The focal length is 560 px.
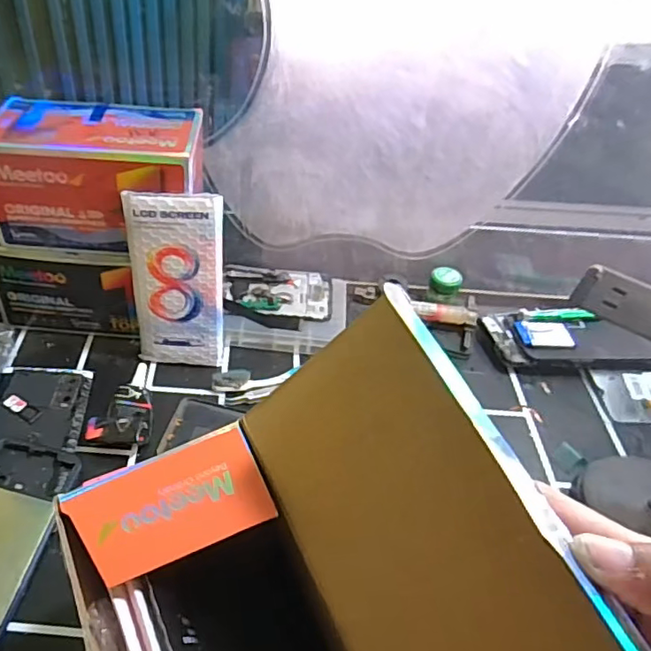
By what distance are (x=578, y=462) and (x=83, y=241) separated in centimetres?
46.8

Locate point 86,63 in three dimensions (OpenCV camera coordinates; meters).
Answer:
(-0.354, -0.375, 0.810)

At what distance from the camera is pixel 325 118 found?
53.7 cm

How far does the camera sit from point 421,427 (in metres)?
0.20

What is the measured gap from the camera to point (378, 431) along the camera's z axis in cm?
21.4

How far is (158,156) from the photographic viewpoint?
0.44 metres

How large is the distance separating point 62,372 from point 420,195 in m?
0.38

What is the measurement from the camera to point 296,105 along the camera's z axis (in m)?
0.53

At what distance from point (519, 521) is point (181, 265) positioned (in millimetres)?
370

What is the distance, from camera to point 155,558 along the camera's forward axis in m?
0.22

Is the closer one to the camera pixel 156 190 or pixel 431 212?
pixel 156 190

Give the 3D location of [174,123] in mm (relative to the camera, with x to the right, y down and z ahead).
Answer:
(-132, -167, 480)

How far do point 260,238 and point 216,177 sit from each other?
83 millimetres

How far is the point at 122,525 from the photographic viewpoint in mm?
223

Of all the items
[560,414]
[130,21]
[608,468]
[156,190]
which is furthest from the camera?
[130,21]

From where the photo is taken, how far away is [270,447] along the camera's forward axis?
245mm

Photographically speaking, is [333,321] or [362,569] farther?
[333,321]

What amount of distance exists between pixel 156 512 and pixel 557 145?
19.28 inches

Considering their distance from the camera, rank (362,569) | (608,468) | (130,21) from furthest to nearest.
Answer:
(130,21) > (608,468) > (362,569)

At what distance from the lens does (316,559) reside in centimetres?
22.4

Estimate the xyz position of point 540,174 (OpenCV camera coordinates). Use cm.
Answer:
(18.4, -13.0, 57.9)

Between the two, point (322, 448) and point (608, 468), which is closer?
point (322, 448)

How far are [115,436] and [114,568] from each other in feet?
0.78
